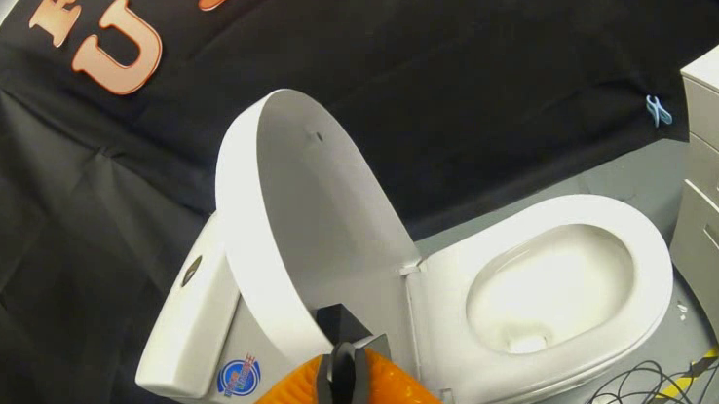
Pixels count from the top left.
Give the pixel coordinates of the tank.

(192,325)

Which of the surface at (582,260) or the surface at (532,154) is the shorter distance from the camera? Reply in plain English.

That's the surface at (582,260).

